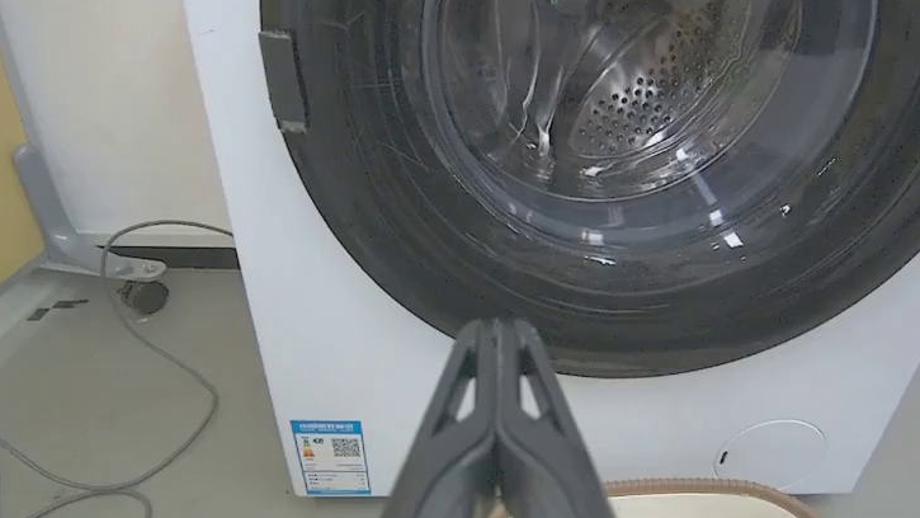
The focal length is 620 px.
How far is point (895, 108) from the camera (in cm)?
42.0
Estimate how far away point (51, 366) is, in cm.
89.6
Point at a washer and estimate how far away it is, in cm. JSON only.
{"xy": [626, 93], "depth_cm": 48.9}
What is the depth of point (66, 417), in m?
0.81
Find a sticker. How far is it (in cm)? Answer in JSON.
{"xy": [328, 439], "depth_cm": 62.0}
